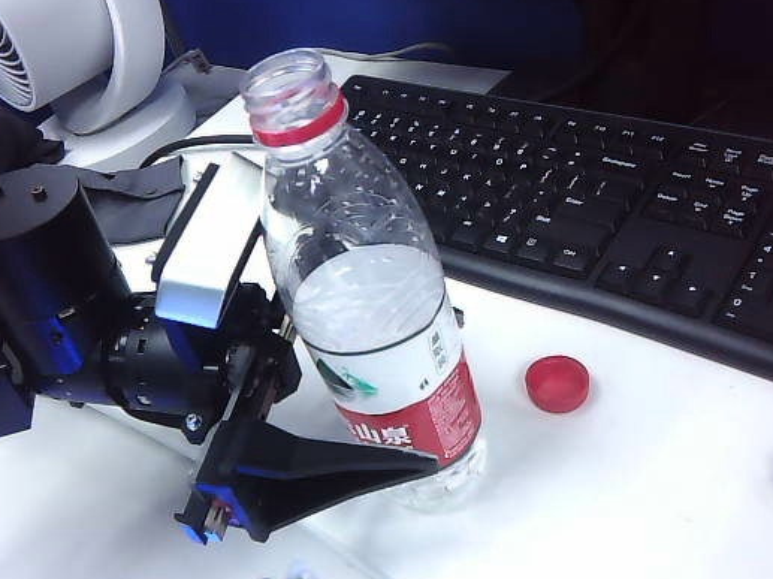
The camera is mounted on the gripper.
Operator: The cap located at x=558, y=385 width?
Robot: 3.3 cm
